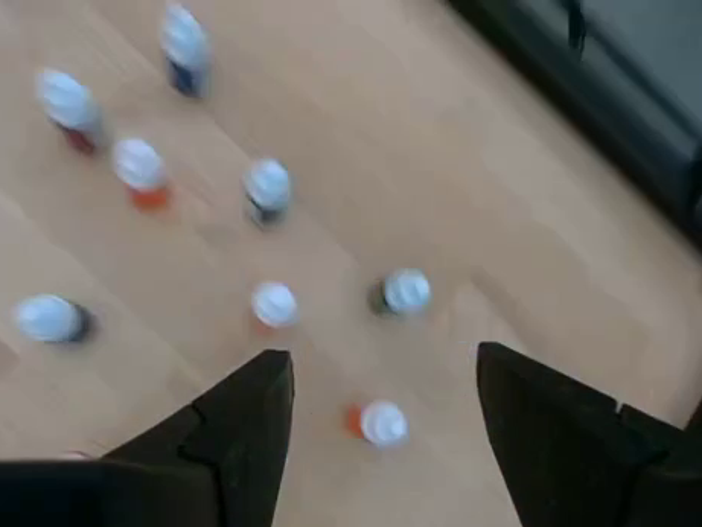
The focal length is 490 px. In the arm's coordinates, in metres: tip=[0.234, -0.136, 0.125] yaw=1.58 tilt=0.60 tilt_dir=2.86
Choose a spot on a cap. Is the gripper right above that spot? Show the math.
Cap: pixel (273, 299)
Where the gripper would land: (308, 373)
Error right in the image ≈ -0.021 m
Error up in the image ≈ 0.028 m
Image right, in the arm's axes = (cos(yaw), sin(yaw)) = (cos(1.58), sin(1.58)) = (-0.009, 1.000)
Image up, in the arm's axes = (-sin(yaw), cos(yaw)) = (-1.000, -0.009)
Move = error right × image right + error up × image up = -0.021 × (-0.009, 1.000) + 0.028 × (-1.000, -0.009) = (-0.028, -0.021) m
Goal = tip + move = (0.234, -0.136) + (-0.028, -0.021) = (0.206, -0.157) m
Length of the move = √((-0.028)² + (-0.021)²) = 0.035 m
Lined up (within 0.02 m)? 0.035 ≥ 0.02, so no
